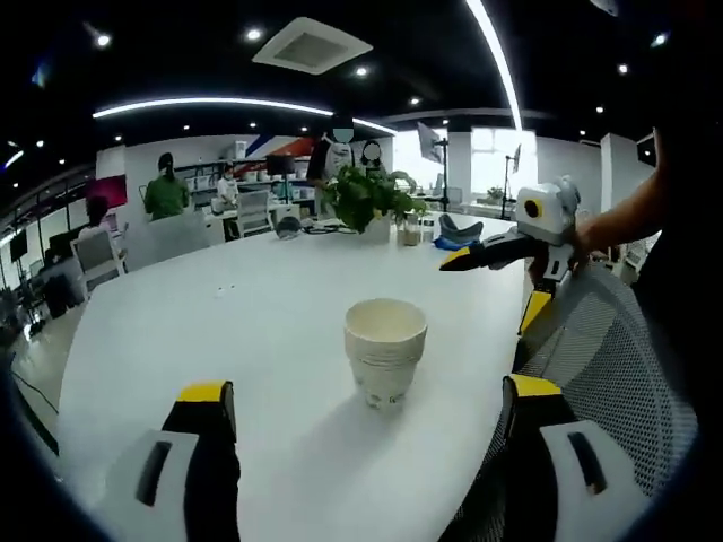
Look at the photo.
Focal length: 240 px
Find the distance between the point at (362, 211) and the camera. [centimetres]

85.2 centimetres

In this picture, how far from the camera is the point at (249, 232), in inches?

109.2 inches

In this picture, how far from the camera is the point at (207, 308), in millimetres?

436 millimetres

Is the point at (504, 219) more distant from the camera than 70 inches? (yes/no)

yes

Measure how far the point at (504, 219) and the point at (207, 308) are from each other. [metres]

3.294 metres

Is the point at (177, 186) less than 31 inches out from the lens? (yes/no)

no

